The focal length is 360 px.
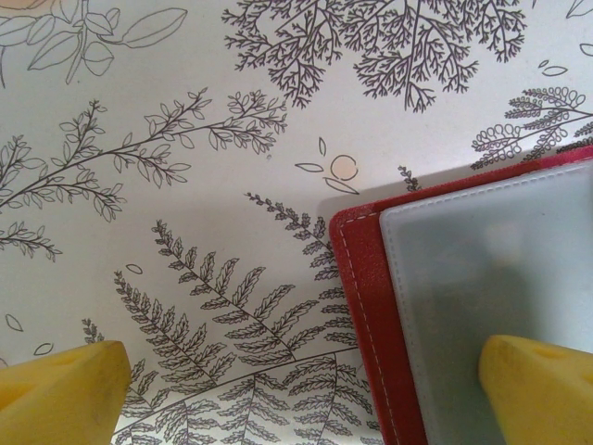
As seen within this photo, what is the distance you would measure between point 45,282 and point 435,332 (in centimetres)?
11.5

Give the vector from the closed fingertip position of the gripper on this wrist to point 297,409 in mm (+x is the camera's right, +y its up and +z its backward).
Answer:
(-2, -20, -11)

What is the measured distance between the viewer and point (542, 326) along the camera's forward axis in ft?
0.307

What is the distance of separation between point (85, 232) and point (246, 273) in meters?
0.050

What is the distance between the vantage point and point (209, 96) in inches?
4.06

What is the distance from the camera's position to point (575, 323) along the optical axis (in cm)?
9.3

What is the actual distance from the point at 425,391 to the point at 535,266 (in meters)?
0.044

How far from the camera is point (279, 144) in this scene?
0.335 feet

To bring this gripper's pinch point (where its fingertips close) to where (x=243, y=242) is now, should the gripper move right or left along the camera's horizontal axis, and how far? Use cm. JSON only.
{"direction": "left", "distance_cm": 1.8}

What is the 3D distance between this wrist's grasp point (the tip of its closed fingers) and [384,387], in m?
0.024

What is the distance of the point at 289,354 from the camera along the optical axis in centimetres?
10.5

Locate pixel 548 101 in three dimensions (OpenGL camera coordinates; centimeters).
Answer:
(6.7, 3.3, -9.7)

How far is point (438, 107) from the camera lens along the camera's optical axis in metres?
0.099

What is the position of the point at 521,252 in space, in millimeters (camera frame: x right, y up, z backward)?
(57, -8, -93)

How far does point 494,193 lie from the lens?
3.65 inches

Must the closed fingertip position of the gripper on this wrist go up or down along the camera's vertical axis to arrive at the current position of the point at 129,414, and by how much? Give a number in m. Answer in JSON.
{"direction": "down", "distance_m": 0.024}

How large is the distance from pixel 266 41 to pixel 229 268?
0.065 meters

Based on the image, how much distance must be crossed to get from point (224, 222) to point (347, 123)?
45 mm

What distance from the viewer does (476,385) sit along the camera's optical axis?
96 millimetres

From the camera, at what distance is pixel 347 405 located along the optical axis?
104mm

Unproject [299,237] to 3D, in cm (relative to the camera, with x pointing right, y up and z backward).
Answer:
(0.0, -0.4, -10.3)
